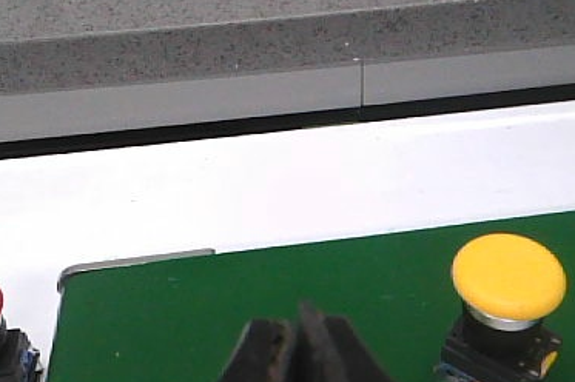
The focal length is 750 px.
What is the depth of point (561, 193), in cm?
49.6
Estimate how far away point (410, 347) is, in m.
0.334
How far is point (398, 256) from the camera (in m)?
0.374
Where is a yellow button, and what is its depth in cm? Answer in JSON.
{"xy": [504, 273], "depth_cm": 26.9}
